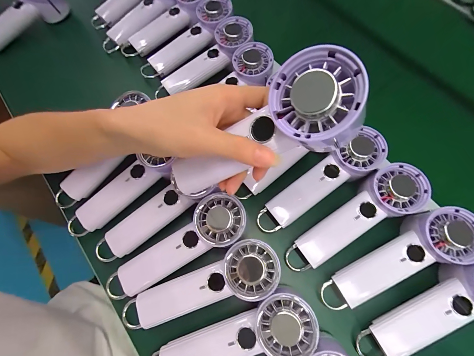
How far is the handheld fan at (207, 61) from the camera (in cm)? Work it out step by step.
Edges: (172, 94), (248, 19)
Physical size ≈ 17.8 cm
Size in pixels = √((248 − 172)² + (94 − 19)²) = 107 px
Focal length ≈ 230 px
Distance from the camera = focal length × physical size ÷ size in pixels = 230 × 17.8 ÷ 107 = 38.3 cm
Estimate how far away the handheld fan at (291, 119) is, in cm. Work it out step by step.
Edges: (175, 160), (367, 99)
Physical size ≈ 16.5 cm
Size in pixels = √((367 − 175)² + (160 − 99)²) = 201 px
Distance from the camera = focal length × physical size ÷ size in pixels = 230 × 16.5 ÷ 201 = 18.9 cm
